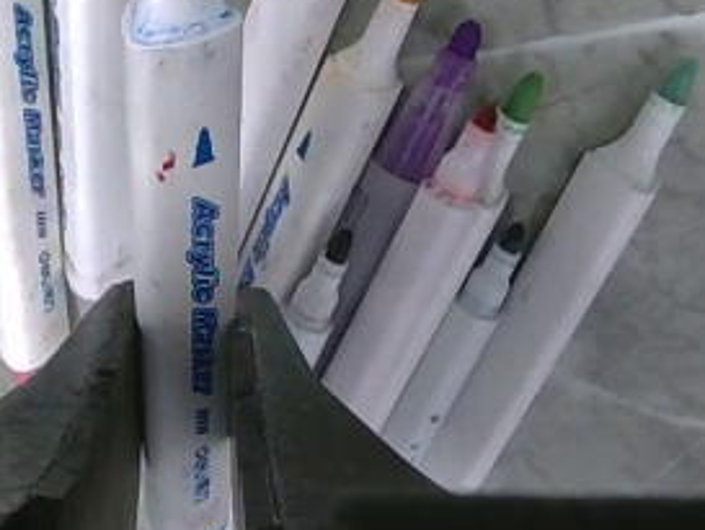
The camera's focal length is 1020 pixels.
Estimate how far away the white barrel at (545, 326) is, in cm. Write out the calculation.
Physical span ≈ 1.1 cm
Endpoints: (507, 305), (568, 340)
Apparent span = √((568 - 507)² + (340 - 305)²) = 70 px
Depth = focal length · physical span / apparent span = 1020 · 1.1 / 70 = 16.0 cm
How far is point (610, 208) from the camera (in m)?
0.159
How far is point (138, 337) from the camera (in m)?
0.129
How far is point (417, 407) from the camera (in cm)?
18.2
